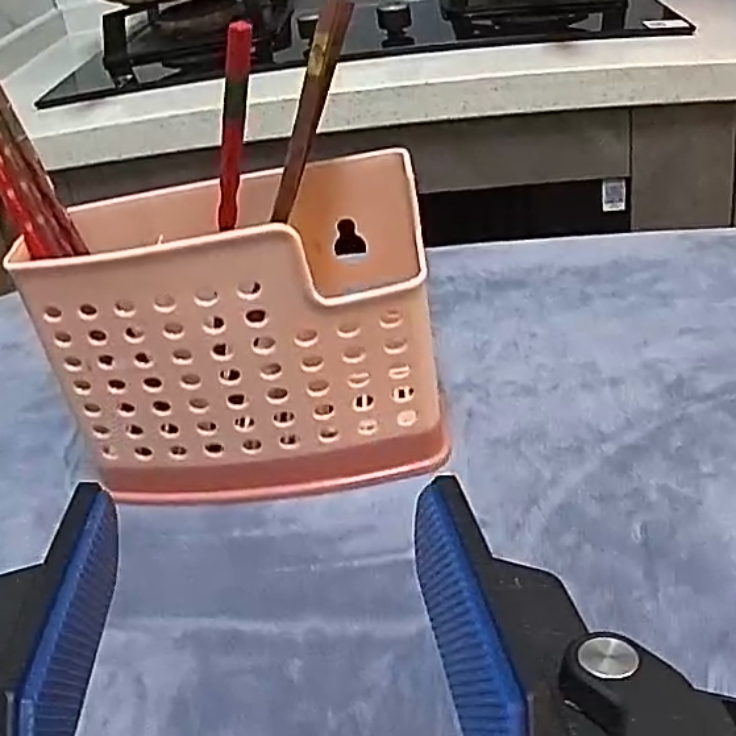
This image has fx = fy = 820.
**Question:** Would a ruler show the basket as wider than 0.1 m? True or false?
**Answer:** true

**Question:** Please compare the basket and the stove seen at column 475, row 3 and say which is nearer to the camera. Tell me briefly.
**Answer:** The closer one is the basket.

